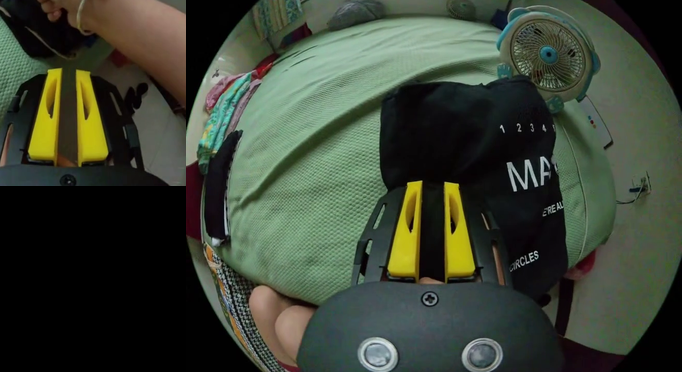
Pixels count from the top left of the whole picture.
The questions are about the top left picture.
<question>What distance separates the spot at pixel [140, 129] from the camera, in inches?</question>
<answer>58.7 inches</answer>
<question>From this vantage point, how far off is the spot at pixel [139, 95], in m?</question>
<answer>1.527 meters</answer>
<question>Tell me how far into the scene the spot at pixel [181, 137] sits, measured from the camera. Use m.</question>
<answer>1.935 meters</answer>
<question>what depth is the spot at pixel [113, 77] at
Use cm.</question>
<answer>143.7 centimeters</answer>
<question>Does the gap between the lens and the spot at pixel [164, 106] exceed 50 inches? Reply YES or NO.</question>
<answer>YES</answer>
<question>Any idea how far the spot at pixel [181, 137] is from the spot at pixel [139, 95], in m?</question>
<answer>1.231 meters</answer>
